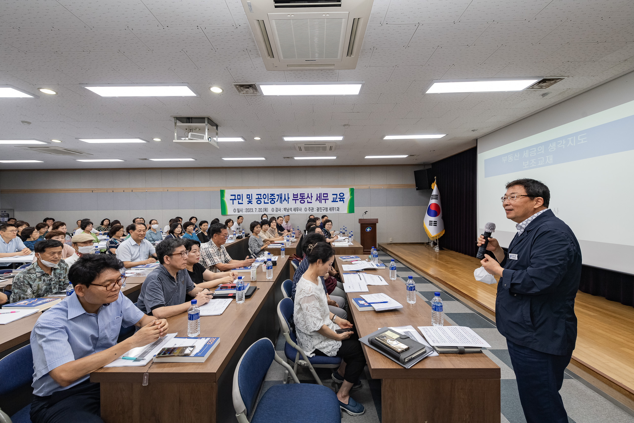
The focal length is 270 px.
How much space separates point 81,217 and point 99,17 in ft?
35.0

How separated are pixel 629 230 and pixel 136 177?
493 inches

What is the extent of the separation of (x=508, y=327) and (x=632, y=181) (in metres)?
3.17

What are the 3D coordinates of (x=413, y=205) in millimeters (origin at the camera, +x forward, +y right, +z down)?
(10070, 3651, -230)

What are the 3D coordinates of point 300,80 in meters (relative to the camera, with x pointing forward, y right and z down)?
(3.18, -0.19, -1.56)

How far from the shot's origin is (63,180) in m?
9.82

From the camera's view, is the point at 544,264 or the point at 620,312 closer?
the point at 544,264

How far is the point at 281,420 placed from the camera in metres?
1.38

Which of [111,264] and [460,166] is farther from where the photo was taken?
[460,166]

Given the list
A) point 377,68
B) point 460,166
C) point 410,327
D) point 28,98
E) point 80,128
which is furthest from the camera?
point 460,166

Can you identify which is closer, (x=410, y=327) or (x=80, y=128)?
(x=410, y=327)

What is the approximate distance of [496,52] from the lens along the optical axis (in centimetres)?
267

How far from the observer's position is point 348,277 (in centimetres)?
304

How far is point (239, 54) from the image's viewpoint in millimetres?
2648

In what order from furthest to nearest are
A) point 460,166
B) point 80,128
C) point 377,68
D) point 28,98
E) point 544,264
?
1. point 460,166
2. point 80,128
3. point 28,98
4. point 377,68
5. point 544,264

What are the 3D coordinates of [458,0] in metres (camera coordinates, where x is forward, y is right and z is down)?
(1.98, 1.05, -1.57)

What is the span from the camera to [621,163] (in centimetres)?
323

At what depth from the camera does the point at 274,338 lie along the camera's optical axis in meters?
3.22

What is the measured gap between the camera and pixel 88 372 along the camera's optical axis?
4.22 ft

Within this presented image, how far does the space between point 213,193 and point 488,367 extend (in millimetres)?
9985

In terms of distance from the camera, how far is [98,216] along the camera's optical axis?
9.94 metres

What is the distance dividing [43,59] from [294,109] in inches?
110

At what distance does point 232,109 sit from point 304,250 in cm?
258
